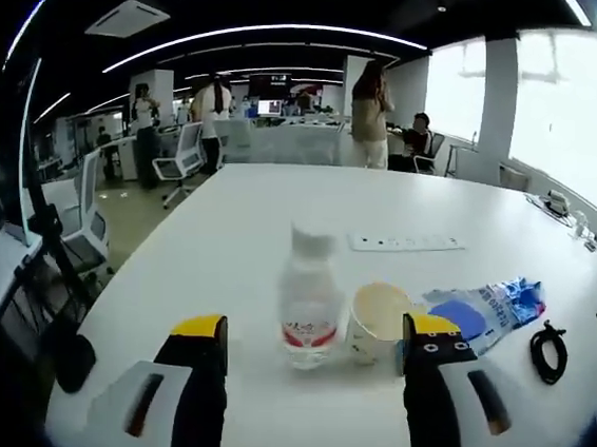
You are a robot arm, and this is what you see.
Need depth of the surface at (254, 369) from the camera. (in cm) about 20.7 centimeters
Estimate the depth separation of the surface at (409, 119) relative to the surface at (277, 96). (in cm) about 119.5 centimeters
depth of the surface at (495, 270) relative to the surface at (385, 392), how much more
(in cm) about 15.5 centimeters
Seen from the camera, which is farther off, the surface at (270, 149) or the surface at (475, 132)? the surface at (475, 132)
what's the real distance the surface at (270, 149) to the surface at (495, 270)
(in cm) about 97.9 centimeters
